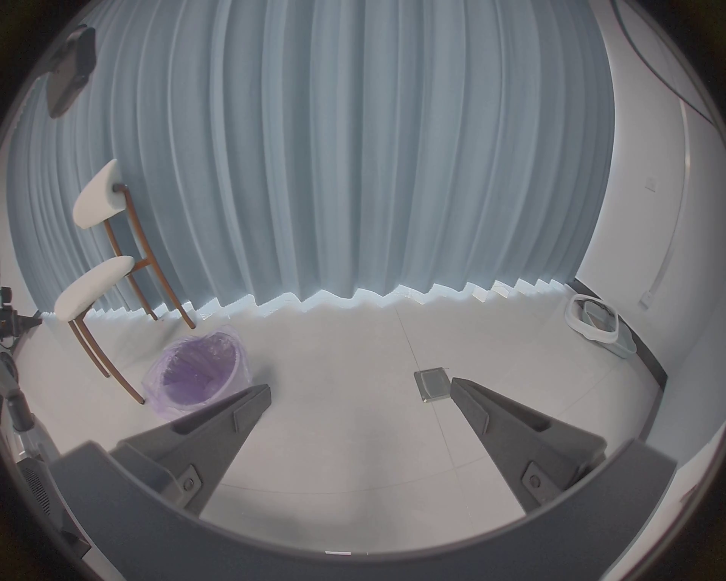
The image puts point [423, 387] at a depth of 56 cm.
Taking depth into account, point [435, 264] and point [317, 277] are 55 cm apart.
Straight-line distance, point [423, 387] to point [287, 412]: 43 cm.
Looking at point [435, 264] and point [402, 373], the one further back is point [435, 264].
